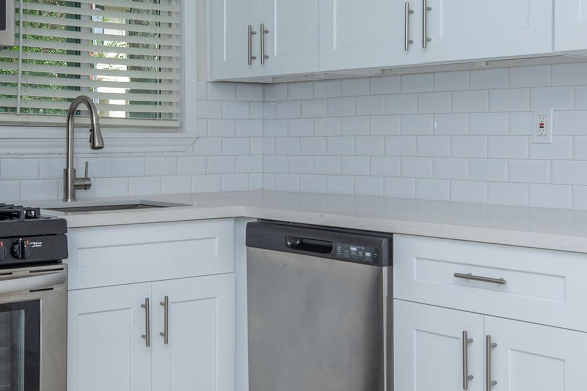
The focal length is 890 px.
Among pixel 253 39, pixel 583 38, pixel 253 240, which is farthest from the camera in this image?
pixel 253 39

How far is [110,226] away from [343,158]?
48.6 inches

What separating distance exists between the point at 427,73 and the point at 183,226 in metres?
1.10

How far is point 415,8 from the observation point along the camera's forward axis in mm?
2983

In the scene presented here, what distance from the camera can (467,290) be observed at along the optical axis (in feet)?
8.28

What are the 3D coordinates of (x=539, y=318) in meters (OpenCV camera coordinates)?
(0.62, 0.31, 2.37)

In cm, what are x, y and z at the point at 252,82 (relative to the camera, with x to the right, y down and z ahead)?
(-19, -51, 399)

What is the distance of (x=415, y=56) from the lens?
9.86ft

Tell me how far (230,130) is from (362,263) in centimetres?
143

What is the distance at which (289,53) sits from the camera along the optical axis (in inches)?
136

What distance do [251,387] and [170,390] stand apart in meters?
0.29

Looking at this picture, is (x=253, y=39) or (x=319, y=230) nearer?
(x=319, y=230)

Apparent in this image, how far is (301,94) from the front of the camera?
392 centimetres

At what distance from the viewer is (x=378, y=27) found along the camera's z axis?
122 inches

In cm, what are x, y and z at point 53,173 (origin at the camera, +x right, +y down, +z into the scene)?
(-94, -8, 337)

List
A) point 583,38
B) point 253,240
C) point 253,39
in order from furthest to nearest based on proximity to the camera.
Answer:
point 253,39 > point 253,240 > point 583,38

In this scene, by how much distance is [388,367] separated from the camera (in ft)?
8.86

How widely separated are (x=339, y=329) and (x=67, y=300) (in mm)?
839

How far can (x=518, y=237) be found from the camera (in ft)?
7.82

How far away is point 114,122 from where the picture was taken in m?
3.57

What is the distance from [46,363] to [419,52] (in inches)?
61.3

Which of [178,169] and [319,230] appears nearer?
[319,230]
